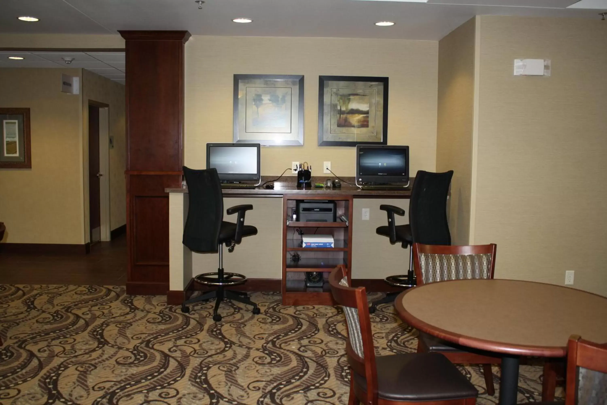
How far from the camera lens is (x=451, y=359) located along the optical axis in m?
2.42

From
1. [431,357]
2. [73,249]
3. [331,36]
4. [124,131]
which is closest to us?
[431,357]

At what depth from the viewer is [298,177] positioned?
191 inches

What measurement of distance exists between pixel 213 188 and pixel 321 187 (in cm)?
102

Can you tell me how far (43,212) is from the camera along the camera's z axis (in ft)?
23.0

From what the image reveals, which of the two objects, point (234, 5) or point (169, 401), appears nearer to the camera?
point (169, 401)

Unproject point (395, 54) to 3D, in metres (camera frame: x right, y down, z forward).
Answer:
(0.89, -1.44, 5.08)

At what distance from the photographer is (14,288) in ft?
16.6

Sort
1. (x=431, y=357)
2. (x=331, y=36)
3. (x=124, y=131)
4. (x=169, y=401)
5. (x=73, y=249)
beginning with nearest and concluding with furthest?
(x=431, y=357)
(x=169, y=401)
(x=331, y=36)
(x=73, y=249)
(x=124, y=131)

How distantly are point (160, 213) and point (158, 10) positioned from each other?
1.84 meters

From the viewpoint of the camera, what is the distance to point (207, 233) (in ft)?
14.1

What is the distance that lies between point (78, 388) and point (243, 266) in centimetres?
234

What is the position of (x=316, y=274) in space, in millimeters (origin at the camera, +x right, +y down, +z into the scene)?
(117, 666, 4820)

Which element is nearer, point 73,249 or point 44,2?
point 44,2

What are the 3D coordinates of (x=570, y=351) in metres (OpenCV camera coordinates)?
(0.71, 0.40, 1.39)

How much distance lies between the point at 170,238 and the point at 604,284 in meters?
3.77

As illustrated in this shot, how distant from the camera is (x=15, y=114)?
6.94m

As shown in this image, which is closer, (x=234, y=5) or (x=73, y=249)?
(x=234, y=5)

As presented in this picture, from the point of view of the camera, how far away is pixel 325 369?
3.27 meters

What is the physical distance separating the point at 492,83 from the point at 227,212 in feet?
7.83

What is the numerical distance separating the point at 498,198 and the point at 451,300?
2351 millimetres

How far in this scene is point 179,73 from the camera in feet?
15.9

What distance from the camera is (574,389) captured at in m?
1.42
